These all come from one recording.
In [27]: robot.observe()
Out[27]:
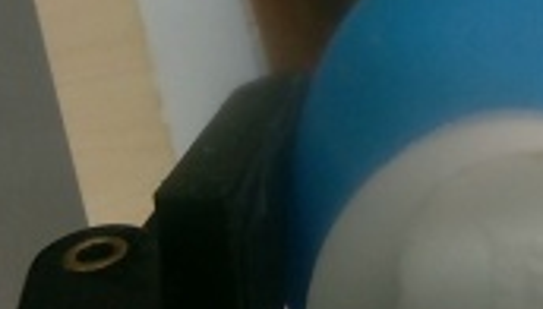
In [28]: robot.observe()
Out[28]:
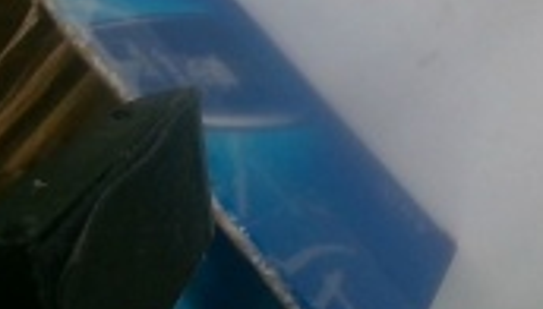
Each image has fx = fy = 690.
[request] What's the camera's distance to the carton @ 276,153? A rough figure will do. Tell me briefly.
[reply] The carton @ 276,153 lies at roughly 26 centimeters from the camera.
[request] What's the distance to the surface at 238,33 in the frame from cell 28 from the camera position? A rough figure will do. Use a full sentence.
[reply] The estimated depth of the surface at 238,33 in the frame from cell 28 from the camera is 33 centimeters.
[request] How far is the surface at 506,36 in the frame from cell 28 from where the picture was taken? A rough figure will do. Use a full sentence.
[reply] The estimated depth of the surface at 506,36 in the frame from cell 28 from the camera is 33 centimeters.
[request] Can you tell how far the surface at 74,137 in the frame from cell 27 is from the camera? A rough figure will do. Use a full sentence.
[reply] The camera sees the surface at 74,137 in the frame from cell 27 at a depth of 54 centimeters.
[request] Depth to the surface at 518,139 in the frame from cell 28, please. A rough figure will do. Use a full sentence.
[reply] The surface at 518,139 in the frame from cell 28 appears at a camera distance of 33 centimeters.
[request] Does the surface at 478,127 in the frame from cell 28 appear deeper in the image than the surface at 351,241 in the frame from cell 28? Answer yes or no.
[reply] yes
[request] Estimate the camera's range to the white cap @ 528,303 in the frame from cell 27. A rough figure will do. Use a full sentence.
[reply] Seen from the camera, the white cap @ 528,303 in the frame from cell 27 lies at a depth of 6 centimeters.
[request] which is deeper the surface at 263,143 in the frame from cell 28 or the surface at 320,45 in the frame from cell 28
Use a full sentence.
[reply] When the surface at 263,143 in the frame from cell 28 and the surface at 320,45 in the frame from cell 28 are compared by camera distance, the farther is the surface at 320,45 in the frame from cell 28.
